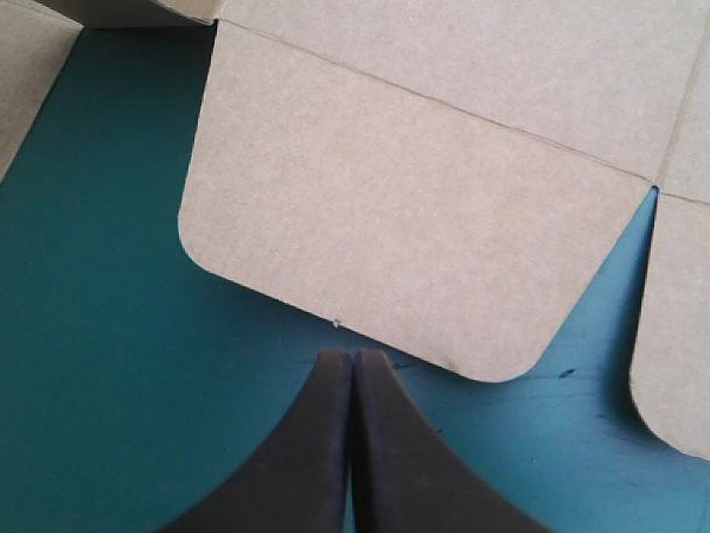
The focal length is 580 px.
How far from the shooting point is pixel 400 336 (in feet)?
0.69

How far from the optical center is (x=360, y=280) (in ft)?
0.69

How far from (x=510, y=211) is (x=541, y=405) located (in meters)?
0.07

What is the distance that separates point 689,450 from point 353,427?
5.93 inches

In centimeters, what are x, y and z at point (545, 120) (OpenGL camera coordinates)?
(7.4, 5.7, -22.7)

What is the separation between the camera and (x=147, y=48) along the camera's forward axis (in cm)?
27.2

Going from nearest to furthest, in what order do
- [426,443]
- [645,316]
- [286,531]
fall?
1. [286,531]
2. [426,443]
3. [645,316]

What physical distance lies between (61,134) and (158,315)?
0.335 ft

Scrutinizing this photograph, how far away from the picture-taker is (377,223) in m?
0.22

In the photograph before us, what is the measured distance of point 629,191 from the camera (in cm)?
22.0

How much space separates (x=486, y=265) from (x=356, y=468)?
12.8cm

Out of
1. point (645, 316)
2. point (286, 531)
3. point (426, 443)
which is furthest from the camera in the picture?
point (645, 316)

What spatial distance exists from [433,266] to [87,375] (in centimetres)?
14.9

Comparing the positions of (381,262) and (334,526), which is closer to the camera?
(334,526)

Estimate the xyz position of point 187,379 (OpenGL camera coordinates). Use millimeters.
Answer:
(-67, -45, -236)

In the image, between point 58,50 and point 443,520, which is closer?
point 443,520

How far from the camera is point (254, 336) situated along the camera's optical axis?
23.4cm

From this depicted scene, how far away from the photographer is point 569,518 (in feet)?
0.67

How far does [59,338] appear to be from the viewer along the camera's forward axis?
0.25 meters

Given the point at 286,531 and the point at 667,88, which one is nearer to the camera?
the point at 286,531

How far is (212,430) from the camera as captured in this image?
0.23 meters

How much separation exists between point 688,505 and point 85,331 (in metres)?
0.23

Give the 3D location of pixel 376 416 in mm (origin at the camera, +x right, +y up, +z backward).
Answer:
(3, -23, -93)
